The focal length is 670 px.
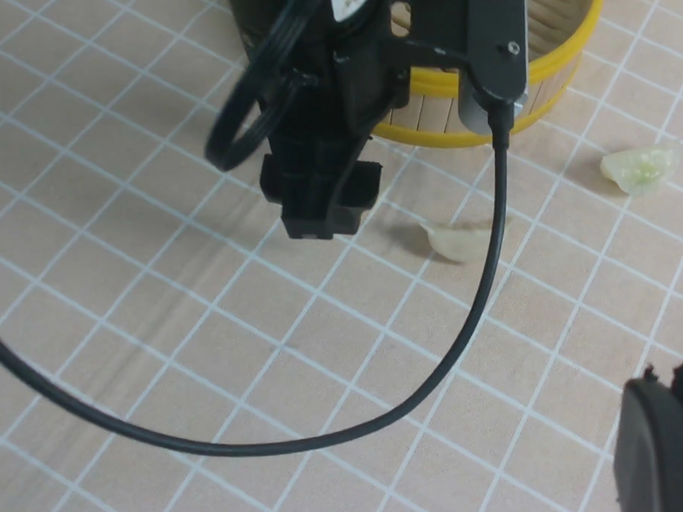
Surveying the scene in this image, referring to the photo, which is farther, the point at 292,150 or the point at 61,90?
the point at 61,90

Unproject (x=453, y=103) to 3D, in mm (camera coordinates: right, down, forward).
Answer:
(72, -98, 428)

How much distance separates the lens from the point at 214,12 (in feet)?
1.706

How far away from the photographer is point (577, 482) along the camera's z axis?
36.4 centimetres

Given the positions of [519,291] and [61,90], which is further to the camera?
[61,90]

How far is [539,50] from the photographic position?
456mm

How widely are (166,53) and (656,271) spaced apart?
1.229ft

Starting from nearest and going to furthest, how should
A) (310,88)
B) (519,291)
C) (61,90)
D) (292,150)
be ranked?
1. (310,88)
2. (292,150)
3. (519,291)
4. (61,90)

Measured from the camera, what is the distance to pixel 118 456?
376 millimetres

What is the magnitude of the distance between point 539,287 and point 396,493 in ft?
0.511

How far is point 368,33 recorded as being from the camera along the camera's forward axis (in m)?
0.255

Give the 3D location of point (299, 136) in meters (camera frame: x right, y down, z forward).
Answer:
(-0.018, -0.051, 0.288)

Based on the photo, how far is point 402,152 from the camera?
1.523 feet

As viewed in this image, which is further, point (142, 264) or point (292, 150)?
point (142, 264)

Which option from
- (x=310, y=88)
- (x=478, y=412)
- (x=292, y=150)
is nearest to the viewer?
(x=310, y=88)

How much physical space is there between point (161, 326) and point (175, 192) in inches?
3.67

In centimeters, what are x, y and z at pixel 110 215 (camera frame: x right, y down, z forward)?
(-14.6, -2.6, 44.4)

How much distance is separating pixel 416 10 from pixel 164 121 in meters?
0.251

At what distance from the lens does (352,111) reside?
0.910ft

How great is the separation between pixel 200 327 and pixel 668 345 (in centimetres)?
28.6

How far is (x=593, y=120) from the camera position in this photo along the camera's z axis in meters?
0.480

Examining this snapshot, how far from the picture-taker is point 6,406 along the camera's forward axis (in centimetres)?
38.9

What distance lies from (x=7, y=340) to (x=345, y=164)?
240 mm
